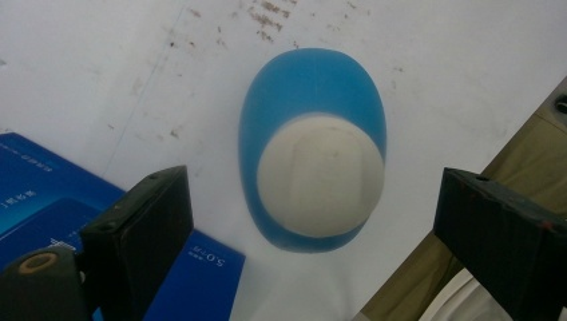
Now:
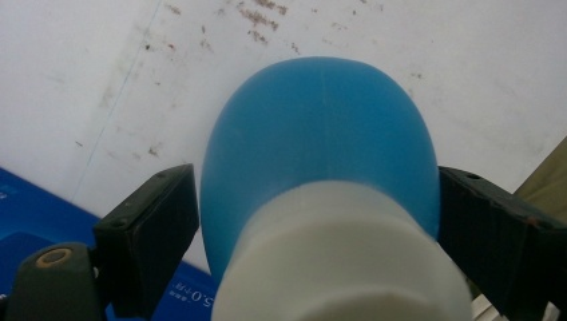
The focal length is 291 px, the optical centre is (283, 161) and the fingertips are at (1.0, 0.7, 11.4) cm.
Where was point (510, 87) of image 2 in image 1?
[477, 79]
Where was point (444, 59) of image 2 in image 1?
[421, 55]
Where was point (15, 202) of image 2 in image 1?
[58, 175]
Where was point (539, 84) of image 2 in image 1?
[501, 77]
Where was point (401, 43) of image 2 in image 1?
[385, 42]
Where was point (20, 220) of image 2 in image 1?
[64, 188]
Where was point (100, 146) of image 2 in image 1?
[129, 129]
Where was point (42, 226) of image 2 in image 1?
[81, 194]
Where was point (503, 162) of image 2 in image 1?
[473, 144]
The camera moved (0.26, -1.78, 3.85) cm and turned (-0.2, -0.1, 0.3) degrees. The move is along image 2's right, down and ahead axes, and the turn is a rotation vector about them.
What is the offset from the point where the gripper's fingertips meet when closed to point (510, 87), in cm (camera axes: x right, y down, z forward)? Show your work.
In image 1: (477, 79)
Lens distortion: small
With the camera's turn undone = (477, 79) rotated by (0.2, 0.1, -0.3) degrees = (477, 77)
Disparity in x = 477 − 510 = -33 px
Pixels from centre = 477 − 283 = 194 px
Depth = (focal length × move right − pixels from centre × move ahead) / disparity = (291 × 0.26 − 194 × 3.85) / (-33) = (75.66 − 746.9) / (-33) = -671.24 / (-33) = 20.3 cm
Right of the camera ≈ 16.0 cm
Down from the camera ≈ -5.2 cm
Offset = (right, down, depth) − fingertips = (16.0, -5.2, 20.3) − (1.0, 0.7, 11.4) = (15.0, -5.9, 8.9) cm
Between the fingers? no
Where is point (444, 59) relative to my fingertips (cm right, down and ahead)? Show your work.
In image 1: (421, 55)
Lens distortion: small
With the camera's turn undone = (421, 55) rotated by (0.2, 0.1, -0.3) degrees = (421, 53)
Disparity in x = 421 − 444 = -23 px
Pixels from centre = 421 − 283 = 138 px
Depth = (focal length × move right − pixels from centre × move ahead) / disparity = (291 × 0.26 − 138 × 3.85) / (-23) = (75.66 − 531.3) / (-23) = -455.64 / (-23) = 19.8 cm
Right of the camera ≈ 11.1 cm
Down from the camera ≈ -7.0 cm
Offset = (right, down, depth) − fingertips = (11.1, -7.0, 19.8) − (1.0, 0.7, 11.4) = (10.1, -7.7, 8.4) cm
Between the fingers? no
